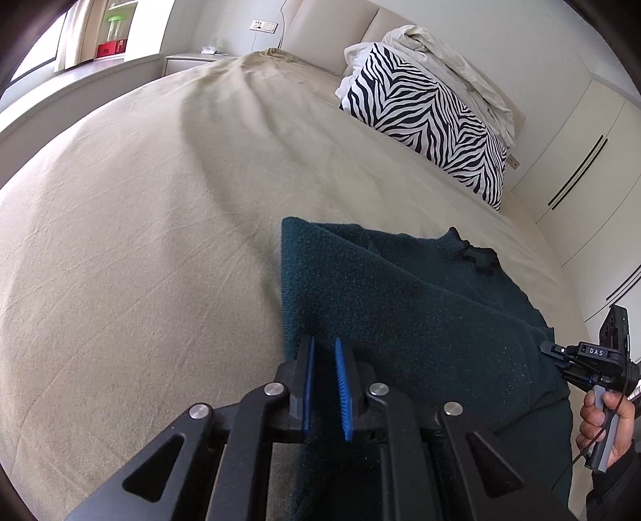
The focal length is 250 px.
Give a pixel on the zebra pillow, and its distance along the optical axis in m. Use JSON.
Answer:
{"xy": [429, 116], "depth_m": 0.505}

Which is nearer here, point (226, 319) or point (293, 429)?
point (293, 429)

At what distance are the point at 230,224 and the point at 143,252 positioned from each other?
0.060 metres

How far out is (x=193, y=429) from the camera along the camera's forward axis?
0.055m

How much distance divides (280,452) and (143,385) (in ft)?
0.225

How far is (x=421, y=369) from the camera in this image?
0.136 m

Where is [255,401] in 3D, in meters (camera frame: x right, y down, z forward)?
(-0.021, 0.040, 0.069)

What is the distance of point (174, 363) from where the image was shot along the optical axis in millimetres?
93

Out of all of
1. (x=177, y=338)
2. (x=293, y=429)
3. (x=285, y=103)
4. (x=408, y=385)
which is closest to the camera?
(x=293, y=429)

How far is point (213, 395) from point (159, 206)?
0.409 ft

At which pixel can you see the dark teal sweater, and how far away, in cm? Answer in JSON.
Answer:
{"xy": [421, 305], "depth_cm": 16.3}

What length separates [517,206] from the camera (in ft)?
3.016

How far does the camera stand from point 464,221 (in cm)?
36.2

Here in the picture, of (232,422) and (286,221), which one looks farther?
(286,221)

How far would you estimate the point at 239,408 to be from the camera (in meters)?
0.066

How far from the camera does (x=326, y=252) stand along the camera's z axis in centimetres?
14.7

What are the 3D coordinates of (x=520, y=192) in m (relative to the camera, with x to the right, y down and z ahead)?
(1.930, -0.810, 1.694)

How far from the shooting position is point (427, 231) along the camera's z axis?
10.81 inches

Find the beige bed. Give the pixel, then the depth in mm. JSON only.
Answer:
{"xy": [140, 241], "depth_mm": 117}

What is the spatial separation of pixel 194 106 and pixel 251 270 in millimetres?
268
